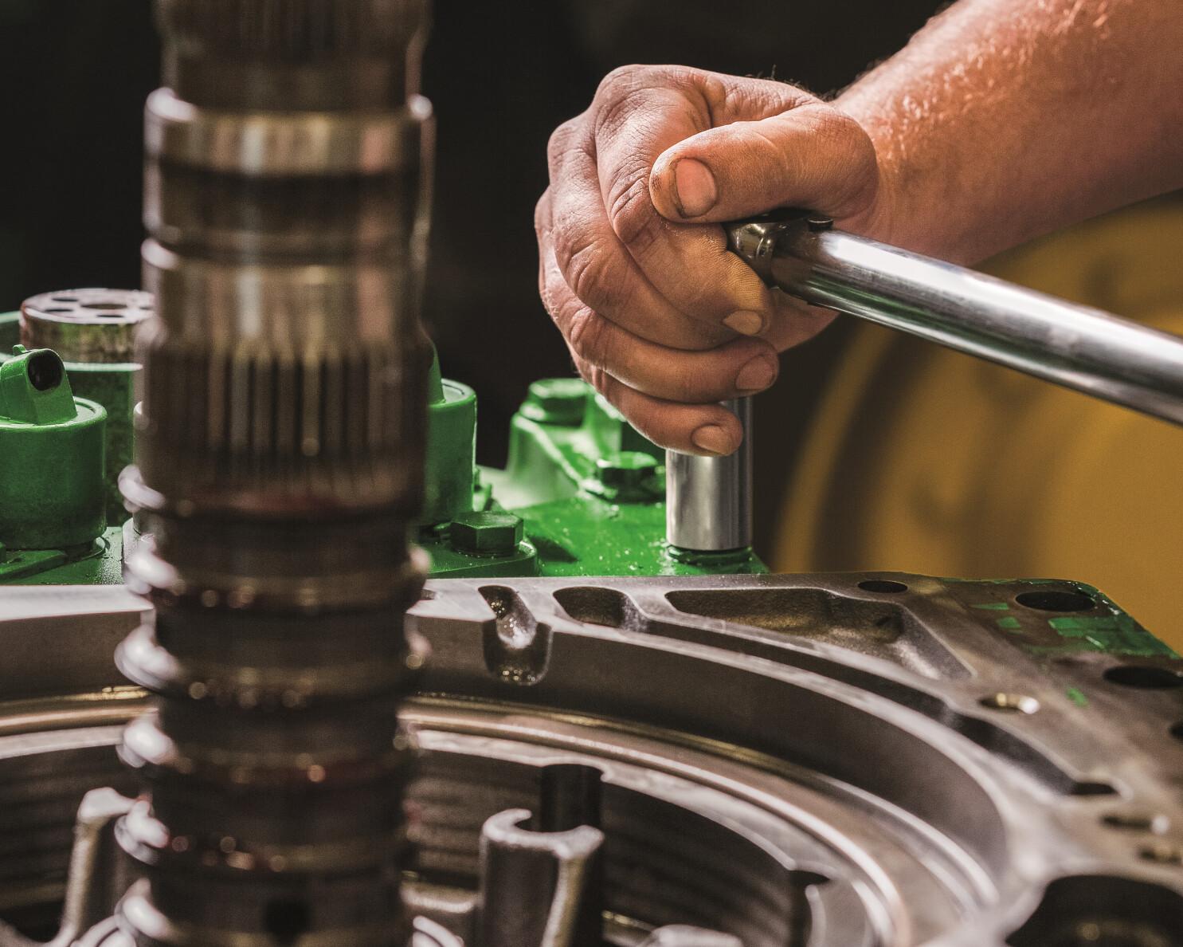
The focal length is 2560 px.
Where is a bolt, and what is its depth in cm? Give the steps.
Location: (487, 532)
Edges: (448, 534), (522, 532)
Size in pixels = sqrt((522 - 448)^2 + (534 - 532)^2) = 74 px
Real size: about 2.3 cm
Depth = focal length * real size / size in pixels = 2560 * 2.3 / 74 = 79.6 cm
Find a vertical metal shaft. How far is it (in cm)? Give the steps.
Location: (711, 495)
Edges: (693, 551), (742, 398)
Size in pixels = sqrt((742 - 693)^2 + (551 - 398)^2) = 161 px
Real size: about 5.0 cm
Depth = focal length * real size / size in pixels = 2560 * 5.0 / 161 = 79.5 cm
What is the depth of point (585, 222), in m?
0.863
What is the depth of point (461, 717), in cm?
65.2
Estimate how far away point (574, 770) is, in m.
0.627
